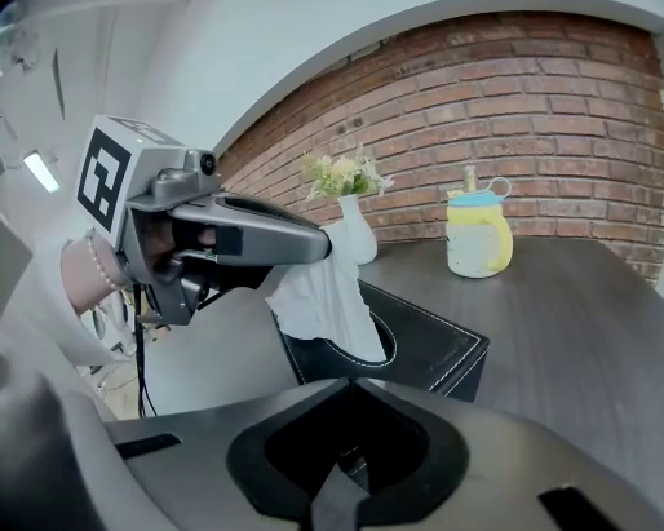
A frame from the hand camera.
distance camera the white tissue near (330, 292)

0.146 m.

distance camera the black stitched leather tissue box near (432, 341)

0.120 m.

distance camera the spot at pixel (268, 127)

0.803 m.

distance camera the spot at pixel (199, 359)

0.357 m.

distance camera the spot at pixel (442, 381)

0.096 m.

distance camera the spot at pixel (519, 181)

0.378 m.

